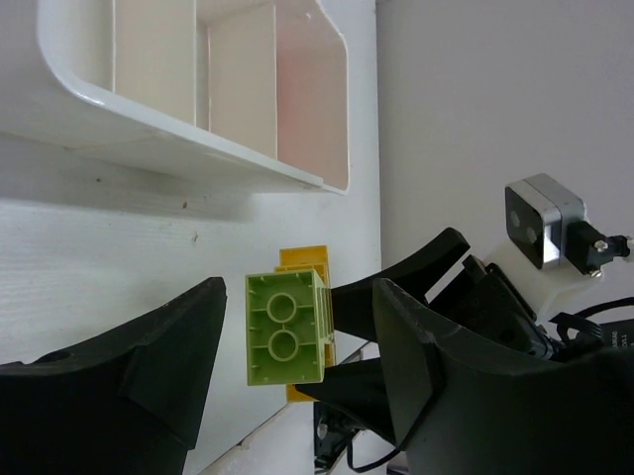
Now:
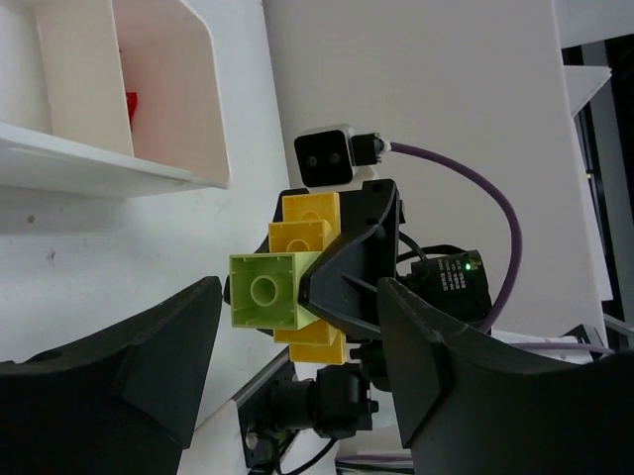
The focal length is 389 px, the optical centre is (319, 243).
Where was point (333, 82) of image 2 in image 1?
[438, 94]
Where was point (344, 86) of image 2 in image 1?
[448, 99]
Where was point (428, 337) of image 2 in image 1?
on the gripper
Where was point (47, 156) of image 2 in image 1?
[228, 159]
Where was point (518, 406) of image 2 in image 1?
on the gripper
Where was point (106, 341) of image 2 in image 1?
on the gripper
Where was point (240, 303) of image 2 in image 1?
moved
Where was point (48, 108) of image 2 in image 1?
[207, 110]
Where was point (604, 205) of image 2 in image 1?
out of view
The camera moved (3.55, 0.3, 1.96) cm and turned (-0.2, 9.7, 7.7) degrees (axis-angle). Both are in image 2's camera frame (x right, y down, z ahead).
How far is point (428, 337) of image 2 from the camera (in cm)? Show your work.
Same point in image 1: it moves with the camera, so can't triangulate
Depth ≈ 8.8 cm
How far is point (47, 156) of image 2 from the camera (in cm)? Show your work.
Same point in image 1: (228, 159)
Lens distortion: small
Corrected for the turn = (228, 159) rotated by (0.2, -9.7, -7.7) degrees = (144, 171)
Parallax in x = 144 − 47 = 97 px
Pixels from centre = 144 − 319 = -175 px
Depth = (focal length × move right − pixels from centre × move ahead) ÷ parallax = (389 × 3.55 − (-175) × 1.96) ÷ 97 = (1380.95 − (-343)) ÷ 97 = 1723.95 ÷ 97 = 17.8 cm
